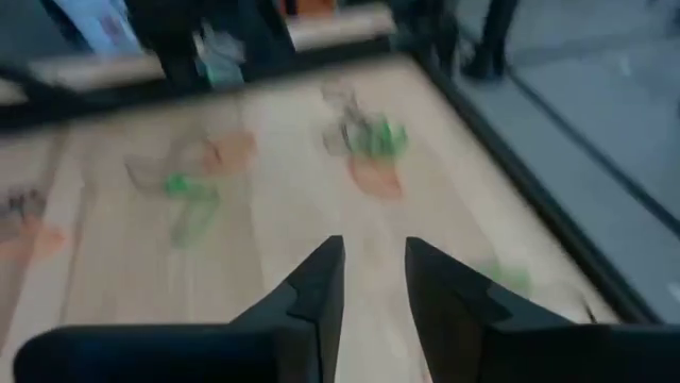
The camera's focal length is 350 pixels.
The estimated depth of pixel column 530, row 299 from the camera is 0.320 metres.
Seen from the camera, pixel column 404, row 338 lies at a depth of 0.302 metres.
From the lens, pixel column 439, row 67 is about 0.550 metres away.
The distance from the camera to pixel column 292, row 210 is 0.394 metres.
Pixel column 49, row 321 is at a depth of 0.318 metres.
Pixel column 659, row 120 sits 1.824 metres from the camera.
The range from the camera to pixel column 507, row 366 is 0.053 metres.
